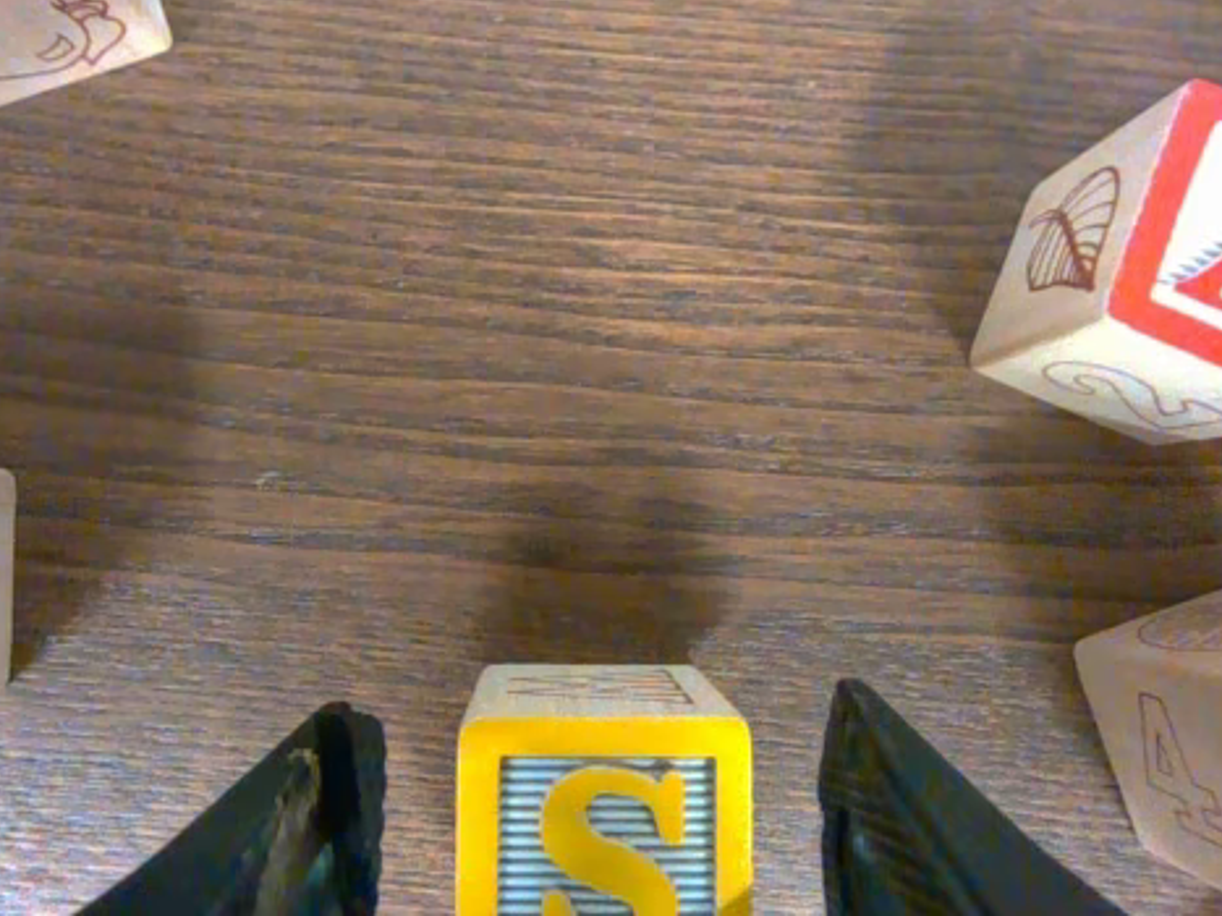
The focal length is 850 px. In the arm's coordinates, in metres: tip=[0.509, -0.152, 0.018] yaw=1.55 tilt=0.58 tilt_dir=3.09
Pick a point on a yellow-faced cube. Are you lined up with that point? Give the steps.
Yellow-faced cube: at (603, 747)
Where the gripper would land: (562, 747)
Error right in the picture ≈ 0.004 m
Error up in the picture ≈ 0.004 m
Picture right, in the arm's axes = (cos(yaw), sin(yaw)) = (cos(1.55), sin(1.55)) = (0.021, 1.000)
Picture up, in the arm's axes = (-sin(yaw), cos(yaw)) = (-1.000, 0.021)
Move = error right * picture right + error up * picture up = 0.004 * (0.021, 1.000) + 0.004 * (-1.000, 0.021) = (-0.004, 0.004) m
Target = tip + move = (0.509, -0.152) + (-0.004, 0.004) = (0.505, -0.148) m
Length of the move = sqrt((-0.004)^2 + 0.004^2) = 0.006 m
Lined up (within 0.02 m)? 0.006 < 0.02, so yes
